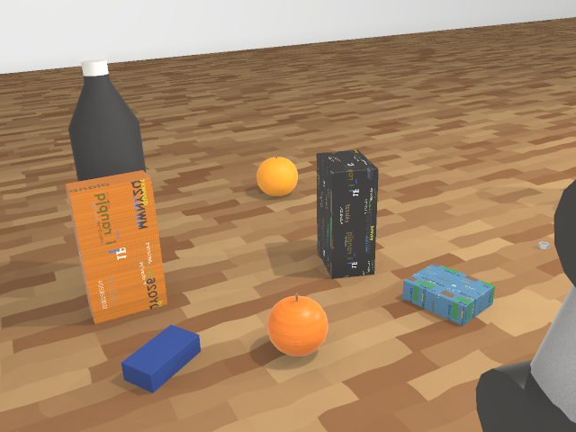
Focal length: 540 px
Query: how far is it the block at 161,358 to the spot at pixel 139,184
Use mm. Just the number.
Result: 208
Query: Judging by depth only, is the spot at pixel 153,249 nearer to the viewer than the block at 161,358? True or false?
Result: false
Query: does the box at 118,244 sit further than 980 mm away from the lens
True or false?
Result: false
